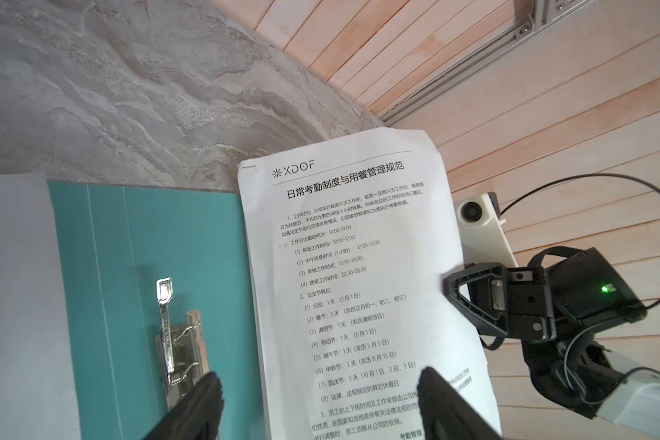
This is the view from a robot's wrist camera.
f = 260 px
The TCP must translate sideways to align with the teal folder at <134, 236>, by 14cm left.
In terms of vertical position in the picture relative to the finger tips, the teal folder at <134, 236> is further up.
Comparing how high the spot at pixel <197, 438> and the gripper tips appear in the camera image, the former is lower.
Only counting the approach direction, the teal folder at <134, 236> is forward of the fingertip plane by 11cm.
